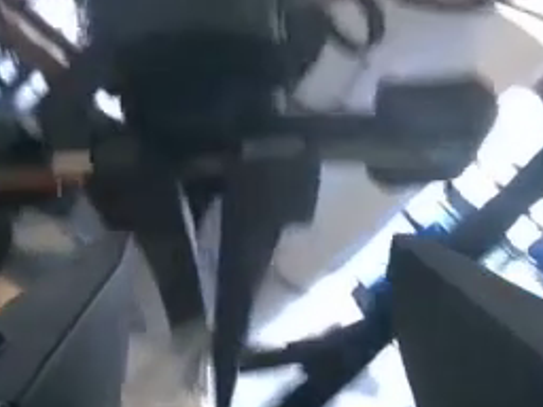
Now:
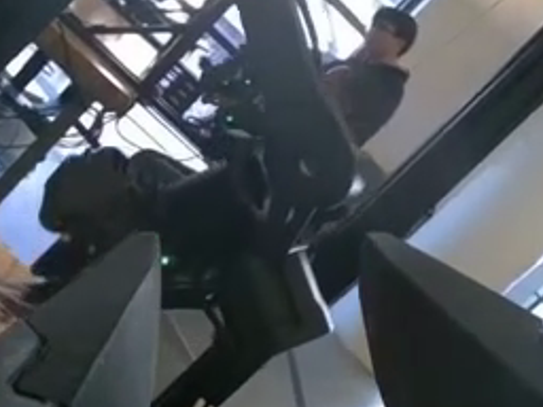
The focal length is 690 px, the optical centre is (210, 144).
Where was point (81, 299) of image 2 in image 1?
on the gripper
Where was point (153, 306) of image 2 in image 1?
on the gripper
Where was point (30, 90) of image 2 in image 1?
out of view
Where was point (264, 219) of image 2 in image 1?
moved
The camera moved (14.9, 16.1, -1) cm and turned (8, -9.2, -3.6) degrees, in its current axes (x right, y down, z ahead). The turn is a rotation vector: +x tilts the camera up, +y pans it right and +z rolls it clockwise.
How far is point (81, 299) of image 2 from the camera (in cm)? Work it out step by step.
Same point in image 1: it moves with the camera, so can't triangulate
Estimated depth ≈ 7.9 cm
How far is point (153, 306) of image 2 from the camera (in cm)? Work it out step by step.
Same point in image 1: it moves with the camera, so can't triangulate
Estimated depth ≈ 9.2 cm
